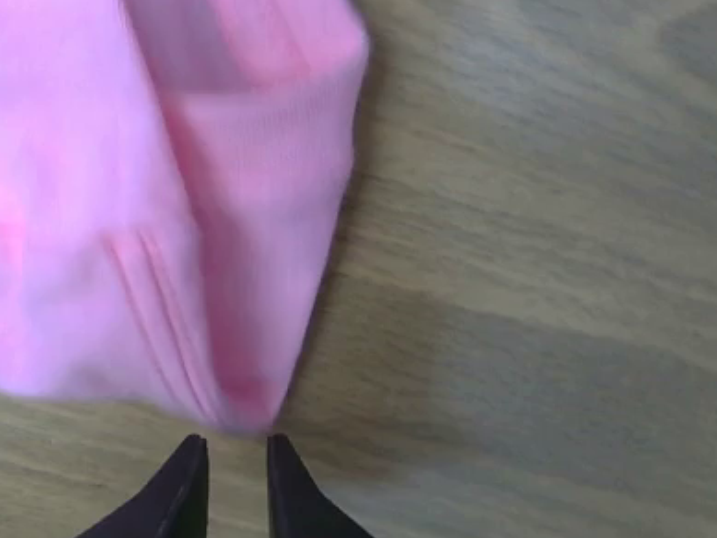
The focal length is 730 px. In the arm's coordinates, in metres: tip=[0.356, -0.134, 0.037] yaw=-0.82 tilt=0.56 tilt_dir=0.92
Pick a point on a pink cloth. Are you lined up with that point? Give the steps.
Pink cloth: pixel (19, 150)
Spot straight below the gripper: (244, 425)
Gap right in the image ≈ -0.042 m
Gap up in the image ≈ 0.059 m
Image right, in the arm's axes = (cos(yaw), sin(yaw)) = (cos(-0.82), sin(-0.82)) = (0.682, -0.731)
Image up, in the arm's axes = (-sin(yaw), cos(yaw)) = (0.731, 0.682)
Move = gap right · image right + gap up · image up = -0.042 · (0.682, -0.731) + 0.059 · (0.731, 0.682) = (0.014, 0.071) m
New position = tip + move = (0.356, -0.134) + (0.014, 0.071) = (0.370, -0.063) m
Length of the move = √(0.014² + 0.071²) = 0.072 m
Lined up (within 0.02 m)? 0.072 ≥ 0.02, so no
